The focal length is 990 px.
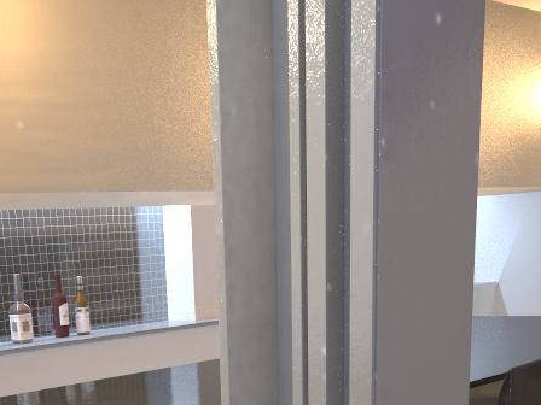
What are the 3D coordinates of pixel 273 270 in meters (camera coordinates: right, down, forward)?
(0.00, 0.06, 0.93)

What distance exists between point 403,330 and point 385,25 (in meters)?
0.21

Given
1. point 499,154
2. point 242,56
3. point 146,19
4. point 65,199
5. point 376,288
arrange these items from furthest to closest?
point 499,154 → point 65,199 → point 146,19 → point 242,56 → point 376,288

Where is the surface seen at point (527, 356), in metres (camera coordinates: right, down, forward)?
(0.58, 0.34, 2.38)

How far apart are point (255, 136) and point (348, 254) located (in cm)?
15

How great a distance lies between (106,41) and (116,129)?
13 cm

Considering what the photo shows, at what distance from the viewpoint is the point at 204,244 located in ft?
11.4

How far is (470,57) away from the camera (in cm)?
90

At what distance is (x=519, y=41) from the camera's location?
114 inches

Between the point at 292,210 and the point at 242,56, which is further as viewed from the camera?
the point at 242,56

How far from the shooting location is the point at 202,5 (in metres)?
1.97

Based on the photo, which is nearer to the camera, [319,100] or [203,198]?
[319,100]

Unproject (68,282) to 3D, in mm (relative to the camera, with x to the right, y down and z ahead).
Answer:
(-617, 224, 3153)

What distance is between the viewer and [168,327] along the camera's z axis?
3.18 meters

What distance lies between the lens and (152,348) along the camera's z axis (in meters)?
3.13

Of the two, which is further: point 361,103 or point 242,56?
point 242,56

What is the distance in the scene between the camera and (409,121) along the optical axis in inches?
32.5

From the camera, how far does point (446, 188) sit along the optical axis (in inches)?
34.1

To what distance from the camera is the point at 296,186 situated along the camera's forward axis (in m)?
0.84

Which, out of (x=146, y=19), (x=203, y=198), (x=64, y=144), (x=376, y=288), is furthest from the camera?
(x=203, y=198)

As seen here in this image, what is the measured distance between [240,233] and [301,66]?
0.46 feet

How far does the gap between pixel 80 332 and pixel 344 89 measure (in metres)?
2.33

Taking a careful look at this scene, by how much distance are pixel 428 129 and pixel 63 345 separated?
84.8 inches
